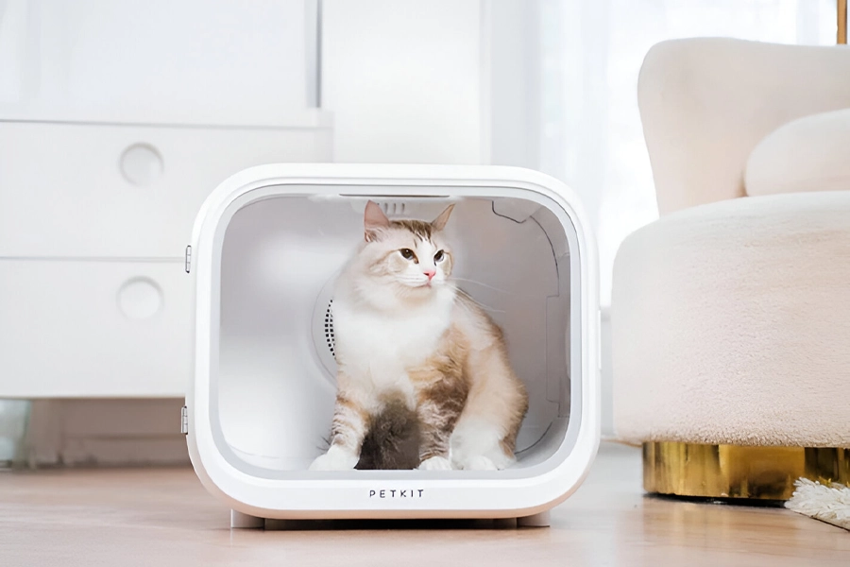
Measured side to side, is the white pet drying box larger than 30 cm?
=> yes
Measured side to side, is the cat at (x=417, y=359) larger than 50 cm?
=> no
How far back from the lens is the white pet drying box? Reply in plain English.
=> In this image, the depth of the white pet drying box is roughly 177 cm.
